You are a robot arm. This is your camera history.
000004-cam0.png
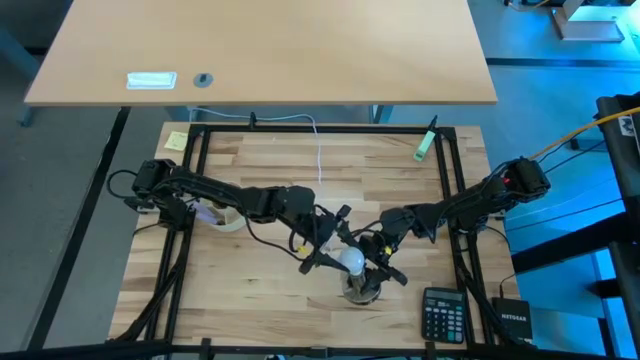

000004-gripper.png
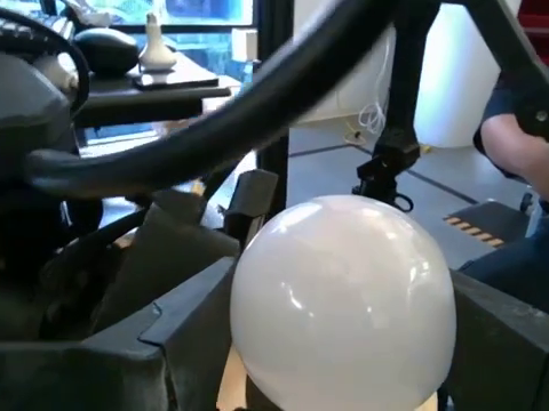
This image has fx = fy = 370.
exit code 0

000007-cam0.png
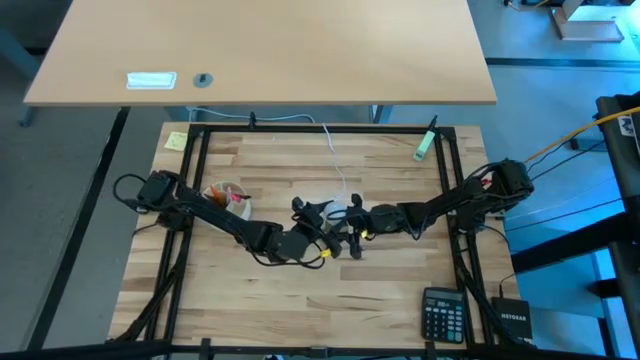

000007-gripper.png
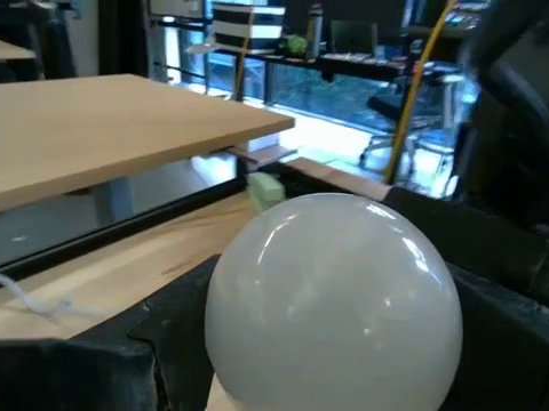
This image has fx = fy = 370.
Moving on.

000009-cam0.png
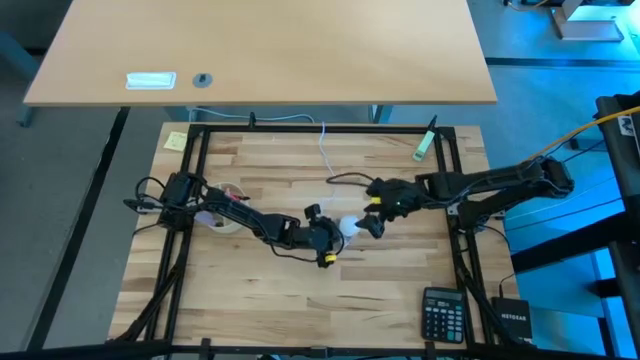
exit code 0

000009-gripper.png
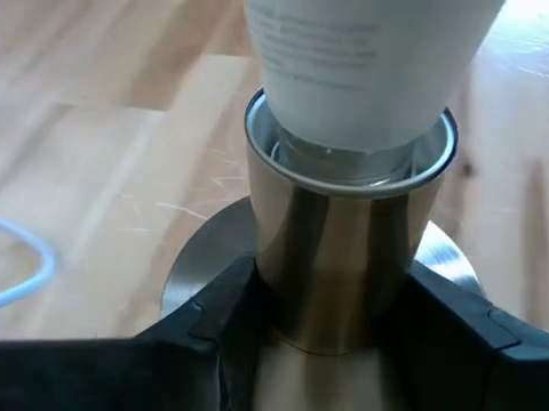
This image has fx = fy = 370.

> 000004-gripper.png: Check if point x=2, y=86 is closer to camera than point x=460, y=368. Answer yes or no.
no
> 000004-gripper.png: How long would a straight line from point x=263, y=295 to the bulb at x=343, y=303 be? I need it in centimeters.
roughly 1.8 centimetres
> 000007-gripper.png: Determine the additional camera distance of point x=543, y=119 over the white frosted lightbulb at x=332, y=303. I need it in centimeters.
roughly 7.0 centimetres
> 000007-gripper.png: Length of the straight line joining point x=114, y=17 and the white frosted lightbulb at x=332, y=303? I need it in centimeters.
roughly 446.3 centimetres
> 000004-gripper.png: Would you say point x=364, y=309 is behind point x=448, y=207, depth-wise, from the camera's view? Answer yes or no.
no
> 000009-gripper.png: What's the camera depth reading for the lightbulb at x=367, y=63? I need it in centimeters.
roughly 4.8 centimetres
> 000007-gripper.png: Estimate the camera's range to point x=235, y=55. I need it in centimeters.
roughly 235.6 centimetres
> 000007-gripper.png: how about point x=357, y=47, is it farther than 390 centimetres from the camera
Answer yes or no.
no
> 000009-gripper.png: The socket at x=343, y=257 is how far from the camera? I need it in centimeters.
roughly 7.1 centimetres
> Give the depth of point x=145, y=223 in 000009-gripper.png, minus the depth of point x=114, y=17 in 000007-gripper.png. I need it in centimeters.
-357.8 centimetres
